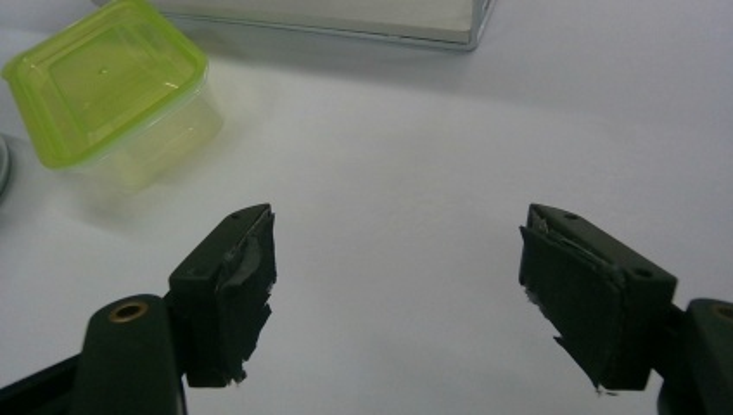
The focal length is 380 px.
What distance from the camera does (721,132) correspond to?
19.9 cm

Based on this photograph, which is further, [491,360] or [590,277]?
[491,360]

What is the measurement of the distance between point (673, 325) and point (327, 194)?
17.8 cm

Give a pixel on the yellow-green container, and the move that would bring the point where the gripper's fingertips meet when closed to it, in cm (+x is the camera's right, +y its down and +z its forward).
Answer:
(108, 82), offset (-18.1, -9.0, 13.7)

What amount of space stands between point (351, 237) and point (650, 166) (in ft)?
0.532

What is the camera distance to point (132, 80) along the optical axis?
246 millimetres

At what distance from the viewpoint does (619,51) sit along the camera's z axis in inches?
9.37

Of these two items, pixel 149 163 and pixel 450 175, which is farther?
pixel 149 163

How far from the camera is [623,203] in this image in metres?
0.189

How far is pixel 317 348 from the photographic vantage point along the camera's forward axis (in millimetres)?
180

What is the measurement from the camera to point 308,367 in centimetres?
17.6

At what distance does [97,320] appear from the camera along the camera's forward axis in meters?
0.063

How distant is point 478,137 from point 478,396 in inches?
5.52

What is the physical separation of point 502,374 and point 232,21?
0.339 meters

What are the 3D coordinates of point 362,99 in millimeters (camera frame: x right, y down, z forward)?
(-3, -74, 257)

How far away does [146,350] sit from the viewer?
5.7 cm

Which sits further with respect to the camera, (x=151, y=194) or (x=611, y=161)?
(x=151, y=194)

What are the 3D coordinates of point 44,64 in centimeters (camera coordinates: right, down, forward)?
(-23.1, -10.2, 26.8)
